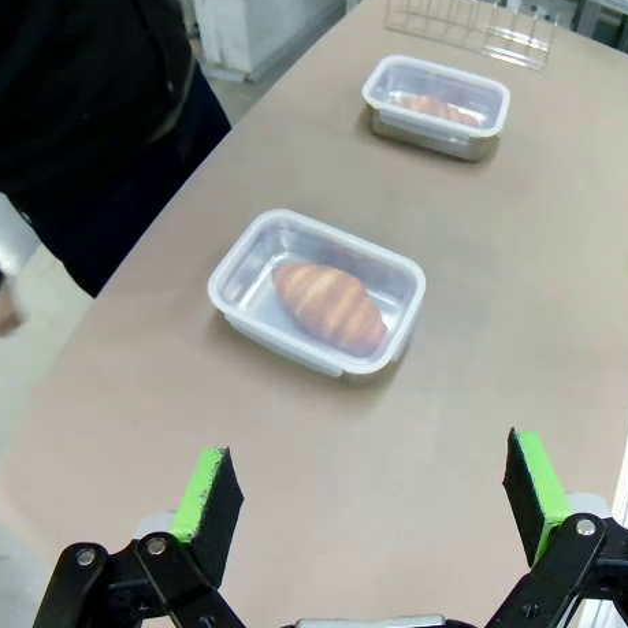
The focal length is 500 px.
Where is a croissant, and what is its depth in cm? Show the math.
Pixel: (327, 300)
Edges: (313, 334), (344, 272)
Size in pixels = sqrt((344 - 313)**2 + (334 - 272)**2) = 69 px
True size ~ 7.1 cm
Distance from the camera = focal length * true size / size in pixels = 500 * 7.1 / 69 = 51.4 cm
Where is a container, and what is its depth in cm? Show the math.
Pixel: (282, 237)
Edges: (226, 257), (409, 333)
Size in pixels = sqrt((409 - 226)**2 + (333 - 257)**2) = 198 px
True size ~ 19.7 cm
Distance from the camera = focal length * true size / size in pixels = 500 * 19.7 / 198 = 49.7 cm
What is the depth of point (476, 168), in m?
0.639
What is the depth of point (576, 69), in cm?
79.9
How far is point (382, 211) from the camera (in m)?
0.592
